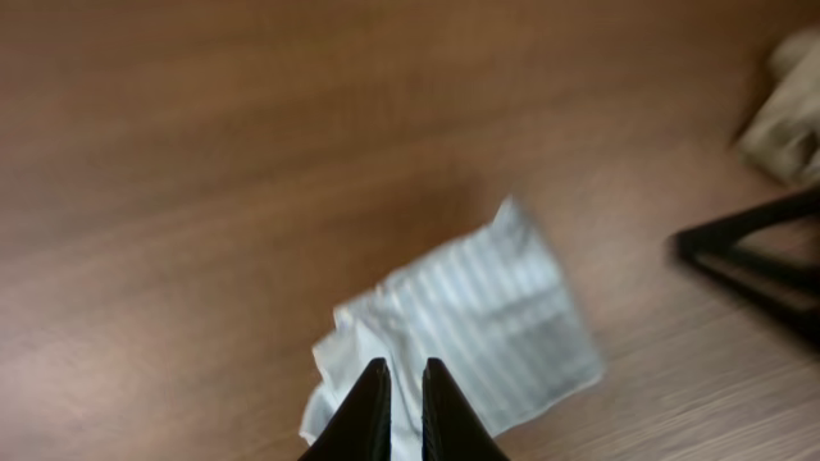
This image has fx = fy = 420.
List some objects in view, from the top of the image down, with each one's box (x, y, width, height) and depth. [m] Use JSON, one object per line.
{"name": "beige cloth", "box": [739, 29, 81, 155], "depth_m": 0.303}
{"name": "white cloth", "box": [300, 198, 302, 263], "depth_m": 0.250}

